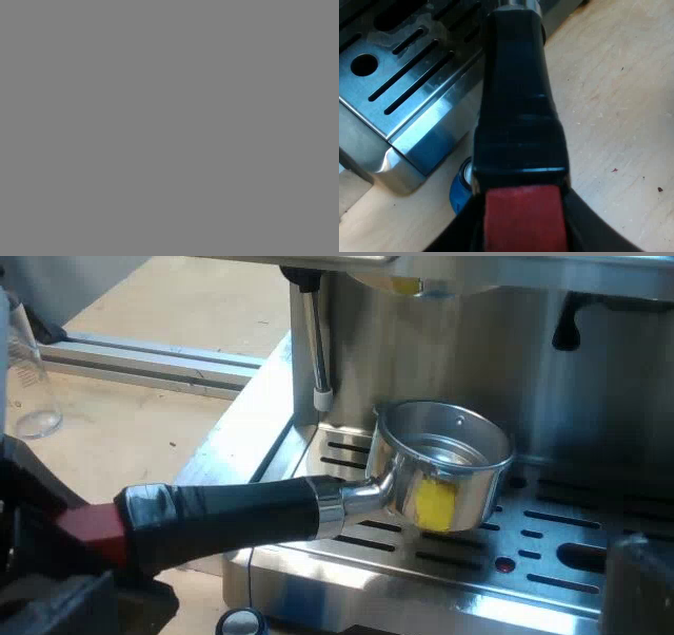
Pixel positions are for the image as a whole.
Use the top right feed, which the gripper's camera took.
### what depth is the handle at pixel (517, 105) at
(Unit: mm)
95 mm

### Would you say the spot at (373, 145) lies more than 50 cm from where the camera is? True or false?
false

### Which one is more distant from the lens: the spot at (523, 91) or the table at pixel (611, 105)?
the table at pixel (611, 105)

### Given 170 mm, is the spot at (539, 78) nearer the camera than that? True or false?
true

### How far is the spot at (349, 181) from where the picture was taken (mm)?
223 mm

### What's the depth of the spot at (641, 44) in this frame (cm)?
31.8 cm

